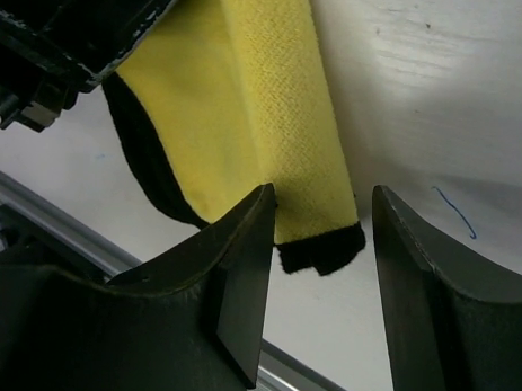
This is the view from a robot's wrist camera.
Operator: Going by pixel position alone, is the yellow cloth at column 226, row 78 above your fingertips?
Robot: yes
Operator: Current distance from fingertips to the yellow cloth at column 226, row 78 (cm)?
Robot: approx. 7.0 cm
